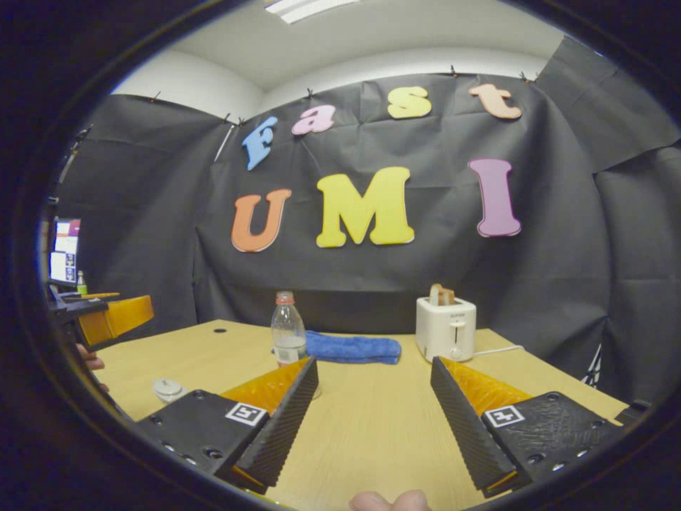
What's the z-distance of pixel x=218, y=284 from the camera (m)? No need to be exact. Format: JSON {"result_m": 1.08}
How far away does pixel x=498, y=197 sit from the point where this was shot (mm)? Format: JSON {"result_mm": 592}
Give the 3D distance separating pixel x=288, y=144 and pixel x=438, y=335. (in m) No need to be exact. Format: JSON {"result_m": 1.18}
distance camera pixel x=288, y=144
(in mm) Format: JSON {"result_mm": 1062}
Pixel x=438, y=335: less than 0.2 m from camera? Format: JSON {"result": false}
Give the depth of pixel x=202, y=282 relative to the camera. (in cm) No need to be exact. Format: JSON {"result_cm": 113}
